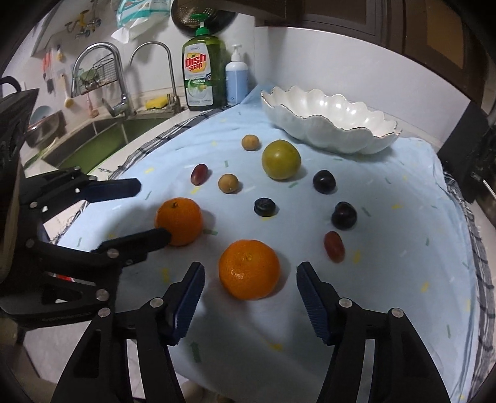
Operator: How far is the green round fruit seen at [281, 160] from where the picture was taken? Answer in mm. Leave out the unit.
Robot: 208
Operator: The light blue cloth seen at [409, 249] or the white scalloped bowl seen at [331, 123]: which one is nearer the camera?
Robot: light blue cloth
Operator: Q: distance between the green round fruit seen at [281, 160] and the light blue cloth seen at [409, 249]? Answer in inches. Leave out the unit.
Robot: 7.0
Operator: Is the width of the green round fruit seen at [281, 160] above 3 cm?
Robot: yes
